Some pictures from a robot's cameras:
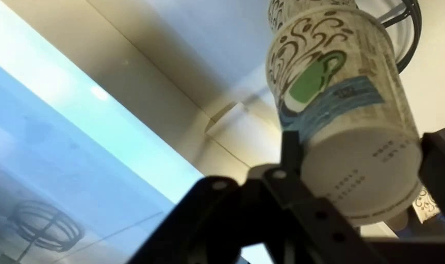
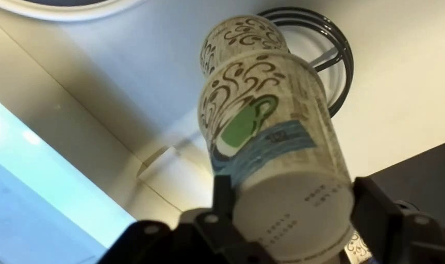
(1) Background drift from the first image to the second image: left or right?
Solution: left
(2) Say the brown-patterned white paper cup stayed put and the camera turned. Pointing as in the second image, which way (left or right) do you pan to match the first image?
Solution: left
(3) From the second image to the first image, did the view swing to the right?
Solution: no
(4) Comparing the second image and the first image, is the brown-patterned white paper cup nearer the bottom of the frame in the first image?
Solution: no
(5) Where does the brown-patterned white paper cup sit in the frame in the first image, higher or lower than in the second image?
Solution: higher
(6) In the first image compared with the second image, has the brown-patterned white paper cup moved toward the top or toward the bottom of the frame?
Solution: toward the top
